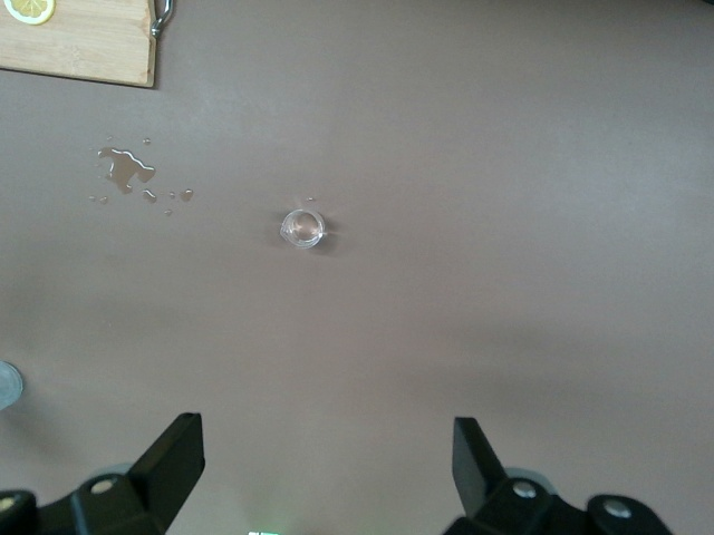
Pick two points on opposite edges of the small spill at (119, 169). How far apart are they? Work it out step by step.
Physical span: about 4.8 cm
Edge pixels: (109, 180), (134, 155)
Span in the image = sqrt((134 - 109)^2 + (180 - 155)^2) = 35 px
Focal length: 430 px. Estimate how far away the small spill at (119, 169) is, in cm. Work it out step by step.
Depth = focal length * physical span / span in the image = 430 * 4.8 / 35 = 59.0 cm
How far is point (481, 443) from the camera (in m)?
0.13
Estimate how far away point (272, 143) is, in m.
0.57
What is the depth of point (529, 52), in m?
0.54
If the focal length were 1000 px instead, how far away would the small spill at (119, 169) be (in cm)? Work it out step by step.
Depth = focal length * physical span / span in the image = 1000 * 4.8 / 35 = 137.1 cm
